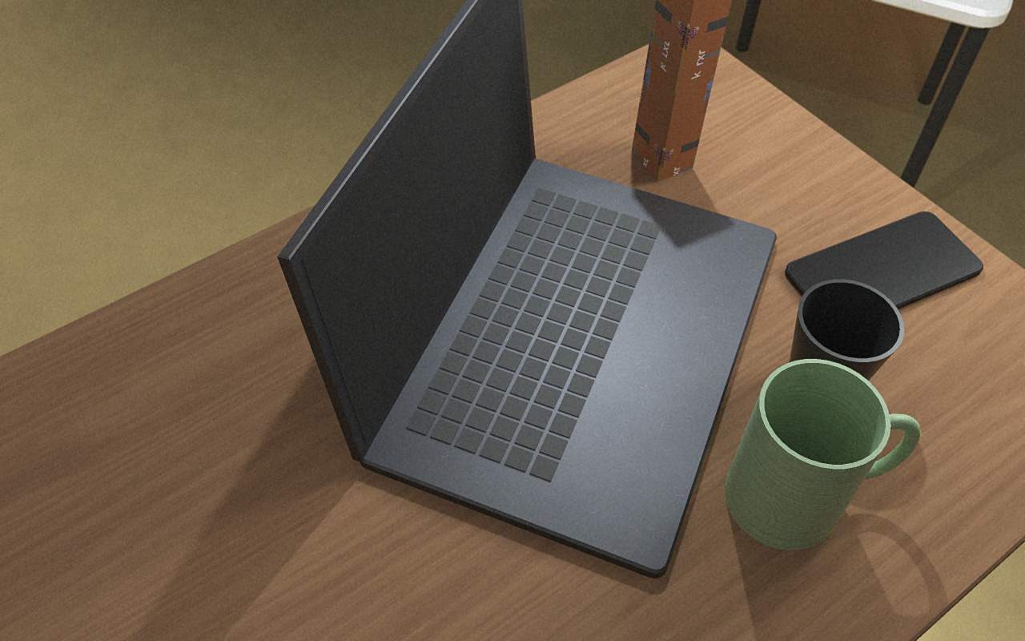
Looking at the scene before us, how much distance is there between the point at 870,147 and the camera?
1949 mm

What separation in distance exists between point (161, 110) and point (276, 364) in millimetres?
1358

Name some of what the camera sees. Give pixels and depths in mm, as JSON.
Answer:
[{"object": "laptop", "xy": [520, 311], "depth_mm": 795}, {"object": "mug", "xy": [818, 430], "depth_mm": 702}]

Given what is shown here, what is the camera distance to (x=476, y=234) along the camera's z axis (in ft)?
2.66

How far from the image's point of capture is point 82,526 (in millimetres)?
687

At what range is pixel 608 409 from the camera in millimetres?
742

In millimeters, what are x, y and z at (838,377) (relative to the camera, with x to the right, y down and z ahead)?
(210, 37, 655)

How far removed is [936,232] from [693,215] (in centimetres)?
20.8

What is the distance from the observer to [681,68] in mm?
806

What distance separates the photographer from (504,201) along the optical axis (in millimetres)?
854

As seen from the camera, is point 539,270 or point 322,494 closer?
point 322,494

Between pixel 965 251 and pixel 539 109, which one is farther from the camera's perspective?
pixel 539 109

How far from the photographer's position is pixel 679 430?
73.2 cm

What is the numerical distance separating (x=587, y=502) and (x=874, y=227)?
380mm

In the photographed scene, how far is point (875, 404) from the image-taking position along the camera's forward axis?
639 millimetres

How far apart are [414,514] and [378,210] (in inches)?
8.34

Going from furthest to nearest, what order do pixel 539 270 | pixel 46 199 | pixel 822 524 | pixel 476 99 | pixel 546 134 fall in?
1. pixel 46 199
2. pixel 546 134
3. pixel 539 270
4. pixel 476 99
5. pixel 822 524

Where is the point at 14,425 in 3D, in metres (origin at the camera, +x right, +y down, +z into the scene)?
(-0.360, 0.076, 0.733)
